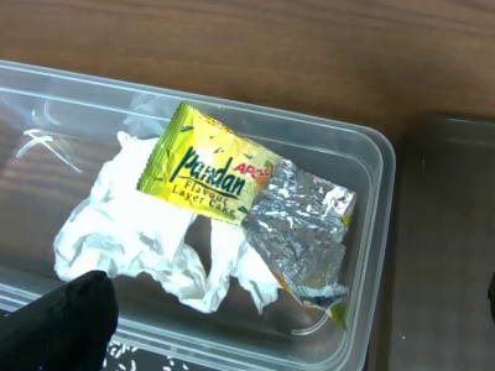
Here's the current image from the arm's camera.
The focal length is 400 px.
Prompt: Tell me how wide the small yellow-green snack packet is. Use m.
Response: 0.064

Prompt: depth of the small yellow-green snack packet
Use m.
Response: 0.241

